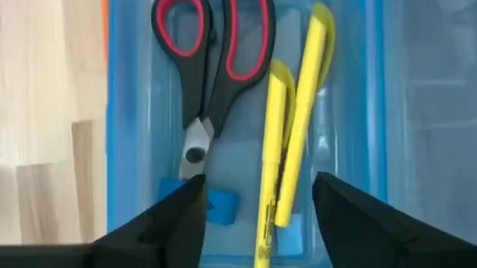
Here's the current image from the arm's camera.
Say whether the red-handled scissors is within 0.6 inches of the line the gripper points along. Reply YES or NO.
NO
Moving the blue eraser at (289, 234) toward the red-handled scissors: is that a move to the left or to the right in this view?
left
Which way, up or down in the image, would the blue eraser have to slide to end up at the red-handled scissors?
up
